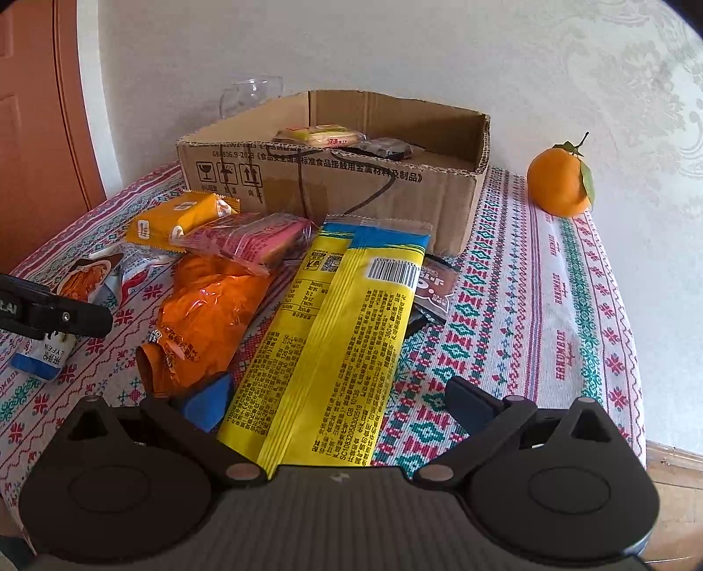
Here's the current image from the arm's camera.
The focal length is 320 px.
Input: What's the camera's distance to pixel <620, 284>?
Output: 394 mm
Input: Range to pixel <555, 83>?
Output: 286 mm
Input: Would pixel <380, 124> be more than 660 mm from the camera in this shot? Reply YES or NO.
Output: NO
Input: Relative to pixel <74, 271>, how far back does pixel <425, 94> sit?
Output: 189 mm
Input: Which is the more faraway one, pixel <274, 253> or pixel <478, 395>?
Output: pixel <274, 253>
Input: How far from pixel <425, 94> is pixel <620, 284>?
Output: 432 mm
